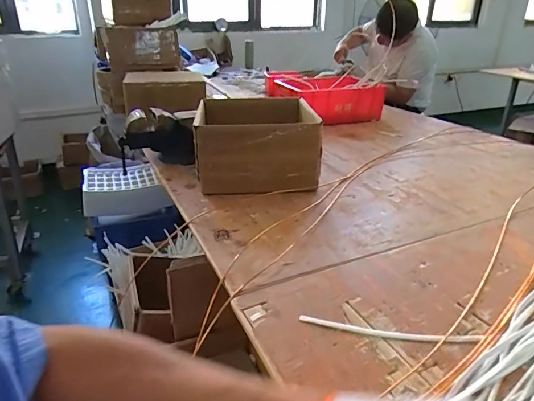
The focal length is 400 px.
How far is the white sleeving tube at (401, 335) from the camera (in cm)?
57.9
